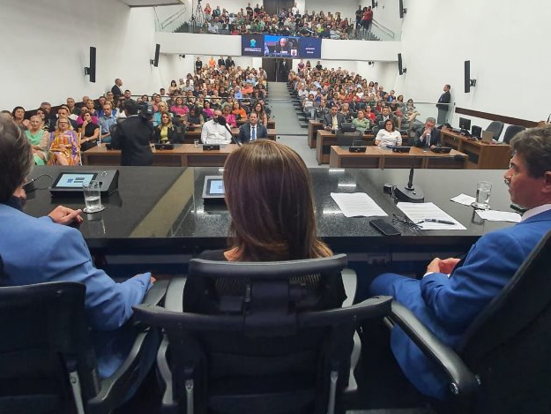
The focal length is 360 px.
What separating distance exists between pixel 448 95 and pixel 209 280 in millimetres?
10579

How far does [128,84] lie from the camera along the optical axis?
1176cm

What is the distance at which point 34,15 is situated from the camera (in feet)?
22.8

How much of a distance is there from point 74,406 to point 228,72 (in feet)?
52.4

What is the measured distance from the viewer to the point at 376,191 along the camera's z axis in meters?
1.86

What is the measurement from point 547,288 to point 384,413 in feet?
3.35

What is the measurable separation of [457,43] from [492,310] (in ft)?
34.6

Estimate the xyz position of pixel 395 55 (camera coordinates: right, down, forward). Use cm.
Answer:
(458, -579, 1365)

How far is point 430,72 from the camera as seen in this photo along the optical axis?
36.5 ft

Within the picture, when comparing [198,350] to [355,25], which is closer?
[198,350]

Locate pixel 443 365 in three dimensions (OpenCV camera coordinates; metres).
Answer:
(0.44, 0.41, 0.92)

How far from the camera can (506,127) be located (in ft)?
24.0

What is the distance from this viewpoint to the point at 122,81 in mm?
10946

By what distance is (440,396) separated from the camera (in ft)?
3.52

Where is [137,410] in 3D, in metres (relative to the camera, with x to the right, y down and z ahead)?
(-0.57, 0.84, 1.48)

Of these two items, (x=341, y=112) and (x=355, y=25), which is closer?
(x=341, y=112)

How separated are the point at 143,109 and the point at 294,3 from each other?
17.2 meters

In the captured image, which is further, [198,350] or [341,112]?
[341,112]

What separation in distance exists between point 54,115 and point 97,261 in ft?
22.6

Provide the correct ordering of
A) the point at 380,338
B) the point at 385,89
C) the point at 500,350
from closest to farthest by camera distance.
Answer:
the point at 500,350, the point at 380,338, the point at 385,89

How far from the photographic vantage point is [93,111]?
7.62 m

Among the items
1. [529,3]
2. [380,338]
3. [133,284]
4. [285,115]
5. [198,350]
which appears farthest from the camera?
[285,115]

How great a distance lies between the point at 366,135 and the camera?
7.41m
